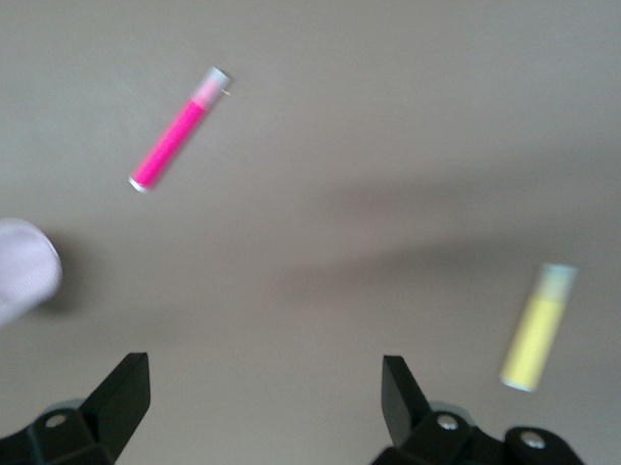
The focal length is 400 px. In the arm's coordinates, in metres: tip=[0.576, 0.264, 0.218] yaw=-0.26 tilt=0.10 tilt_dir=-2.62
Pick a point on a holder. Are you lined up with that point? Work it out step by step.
Holder: at (8, 277)
Where the gripper would land: (298, 241)
Offset right in the picture: about -0.241 m
Offset up in the picture: about -0.015 m
Picture right, in the arm's axes = (cos(yaw), sin(yaw)) = (cos(-0.26), sin(-0.26)) = (0.966, -0.257)
Picture up, in the arm's axes = (-sin(yaw), cos(yaw)) = (0.257, 0.966)
Move = offset right * picture right + offset up * picture up = -0.241 * (0.966, -0.257) + (-0.015) * (0.257, 0.966) = (-0.237, 0.047) m
Goal = tip + move = (0.576, 0.264) + (-0.237, 0.047) = (0.339, 0.311) m
Length of the move = sqrt((-0.237)^2 + 0.047^2) = 0.242 m
Lined up (within 0.02 m)? 0.242 >= 0.02, so no
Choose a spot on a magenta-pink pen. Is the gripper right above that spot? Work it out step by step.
Magenta-pink pen: at (180, 131)
Where the gripper would land: (298, 241)
Offset right in the picture: about -0.106 m
Offset up in the picture: about 0.105 m
Picture right, in the arm's axes = (cos(yaw), sin(yaw)) = (cos(-0.26), sin(-0.26)) = (0.966, -0.257)
Picture up, in the arm's axes = (-sin(yaw), cos(yaw)) = (0.257, 0.966)
Move = offset right * picture right + offset up * picture up = -0.106 * (0.966, -0.257) + 0.105 * (0.257, 0.966) = (-0.075, 0.129) m
Goal = tip + move = (0.576, 0.264) + (-0.075, 0.129) = (0.501, 0.393) m
Length of the move = sqrt((-0.075)^2 + 0.129^2) = 0.149 m
Lined up (within 0.02 m)? 0.149 >= 0.02, so no
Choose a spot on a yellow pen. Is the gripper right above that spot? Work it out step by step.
Yellow pen: at (538, 326)
Where the gripper would land: (298, 241)
Offset right in the picture: about 0.236 m
Offset up in the picture: about -0.087 m
Picture right, in the arm's axes = (cos(yaw), sin(yaw)) = (cos(-0.26), sin(-0.26)) = (0.966, -0.257)
Picture up, in the arm's axes = (-sin(yaw), cos(yaw)) = (0.257, 0.966)
Move = offset right * picture right + offset up * picture up = 0.236 * (0.966, -0.257) + (-0.087) * (0.257, 0.966) = (0.206, -0.145) m
Goal = tip + move = (0.576, 0.264) + (0.206, -0.145) = (0.782, 0.119) m
Length of the move = sqrt(0.206^2 + (-0.145)^2) = 0.252 m
Lined up (within 0.02 m)? 0.252 >= 0.02, so no
